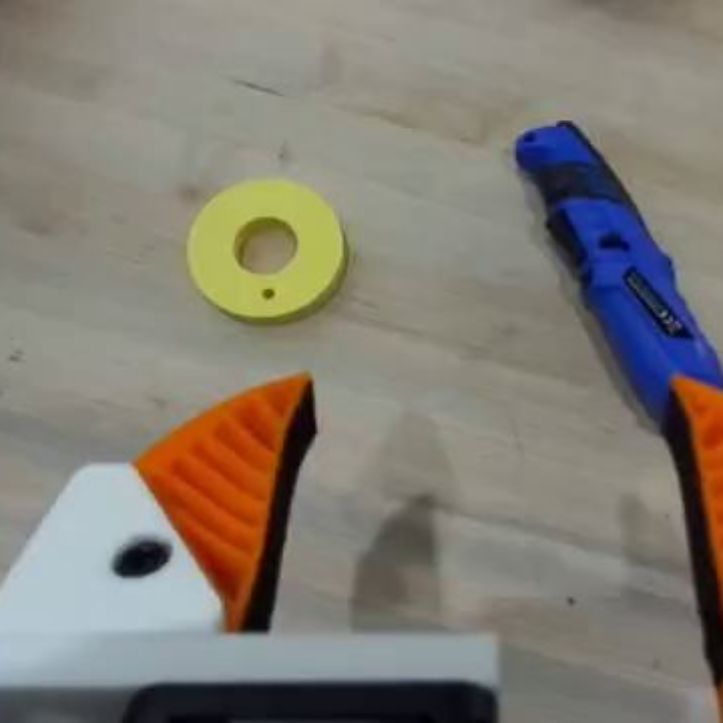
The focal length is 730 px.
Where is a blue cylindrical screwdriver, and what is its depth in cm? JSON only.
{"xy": [615, 272], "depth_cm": 37.7}
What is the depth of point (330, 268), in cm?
42.6
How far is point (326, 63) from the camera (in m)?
0.486
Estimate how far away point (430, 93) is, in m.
0.485
